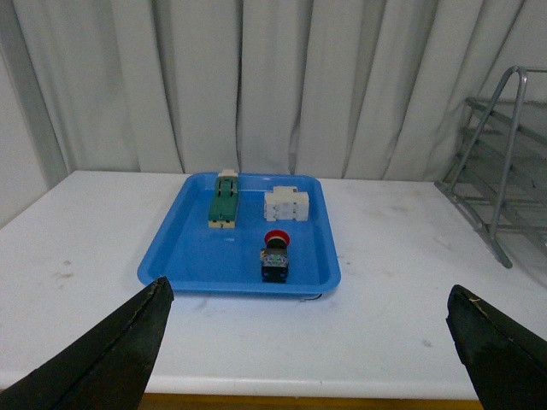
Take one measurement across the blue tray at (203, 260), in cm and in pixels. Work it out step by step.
Actual size ≈ 26.2 cm
Opposite edges: (158, 230), (331, 237)
Size in the image = √((331 − 158)² + (237 − 230)²) = 173 px
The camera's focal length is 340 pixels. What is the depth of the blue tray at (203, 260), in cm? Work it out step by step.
Distance from the camera = focal length × actual size / size in the image = 340 × 26.2 / 173 = 51.5 cm
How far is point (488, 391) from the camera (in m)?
0.083
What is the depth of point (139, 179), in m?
0.728
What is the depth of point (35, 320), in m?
0.407
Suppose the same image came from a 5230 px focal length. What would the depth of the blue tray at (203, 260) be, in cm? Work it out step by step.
Distance from the camera = focal length × actual size / size in the image = 5230 × 26.2 / 173 = 792.1 cm
